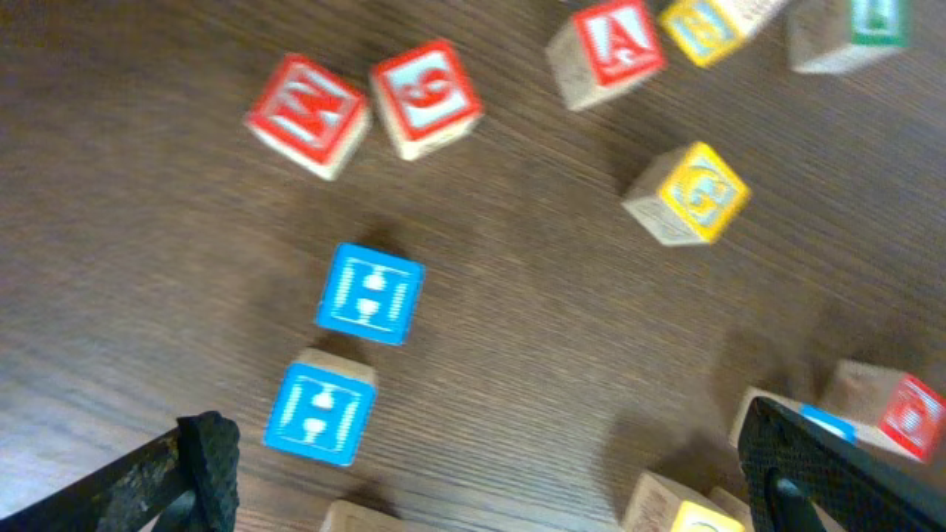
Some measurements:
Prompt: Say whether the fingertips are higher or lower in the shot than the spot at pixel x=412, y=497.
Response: Higher.

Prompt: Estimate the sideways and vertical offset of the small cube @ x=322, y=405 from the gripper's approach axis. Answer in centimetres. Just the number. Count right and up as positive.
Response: -5.1, -4.4

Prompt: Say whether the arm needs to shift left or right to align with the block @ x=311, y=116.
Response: left

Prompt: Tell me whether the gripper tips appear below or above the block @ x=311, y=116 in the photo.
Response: Below.

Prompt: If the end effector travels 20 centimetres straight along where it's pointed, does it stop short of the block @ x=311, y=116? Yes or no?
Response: No.

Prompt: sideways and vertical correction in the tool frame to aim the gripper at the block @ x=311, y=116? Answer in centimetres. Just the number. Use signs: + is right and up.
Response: -5.5, 4.6

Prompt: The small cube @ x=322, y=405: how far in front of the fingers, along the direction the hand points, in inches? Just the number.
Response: 2.2

